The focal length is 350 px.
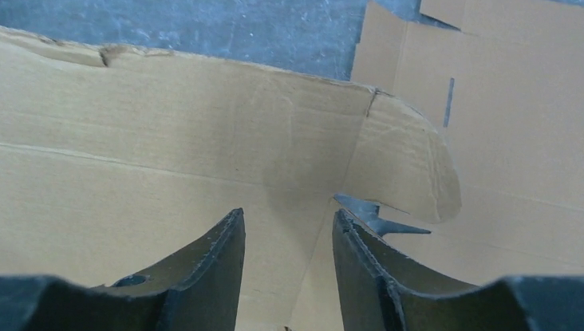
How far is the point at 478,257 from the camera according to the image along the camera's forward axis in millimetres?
360

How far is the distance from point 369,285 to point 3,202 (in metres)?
0.225

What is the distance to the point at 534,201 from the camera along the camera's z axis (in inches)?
14.66

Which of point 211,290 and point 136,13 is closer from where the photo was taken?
point 211,290

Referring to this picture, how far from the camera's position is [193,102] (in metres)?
0.149

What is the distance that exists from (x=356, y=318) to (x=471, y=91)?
37.7 centimetres

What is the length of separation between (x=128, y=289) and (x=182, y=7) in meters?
0.428

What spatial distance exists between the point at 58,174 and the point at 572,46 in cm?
52.3

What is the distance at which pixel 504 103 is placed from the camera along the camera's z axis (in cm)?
39.3

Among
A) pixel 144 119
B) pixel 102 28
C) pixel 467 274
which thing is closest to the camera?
pixel 144 119

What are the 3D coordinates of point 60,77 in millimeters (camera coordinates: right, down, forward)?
(-98, -37, 146)

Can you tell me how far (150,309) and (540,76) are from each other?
18.94 inches

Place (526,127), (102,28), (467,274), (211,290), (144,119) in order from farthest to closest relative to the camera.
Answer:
(102,28) → (526,127) → (467,274) → (144,119) → (211,290)

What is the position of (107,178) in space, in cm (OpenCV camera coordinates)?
(-9.8, 0.7, 18.2)

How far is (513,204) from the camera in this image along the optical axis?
1.220 feet

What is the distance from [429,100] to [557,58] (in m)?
0.160

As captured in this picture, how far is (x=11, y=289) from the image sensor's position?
3.2 centimetres

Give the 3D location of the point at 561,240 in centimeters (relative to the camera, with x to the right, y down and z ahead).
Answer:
(28.9, 8.0, 36.4)

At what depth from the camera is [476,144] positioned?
1.261ft

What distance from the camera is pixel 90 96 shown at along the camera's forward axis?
0.150 meters

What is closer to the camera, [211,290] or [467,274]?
[211,290]

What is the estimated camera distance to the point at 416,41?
407 millimetres

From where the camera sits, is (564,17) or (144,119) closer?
(144,119)
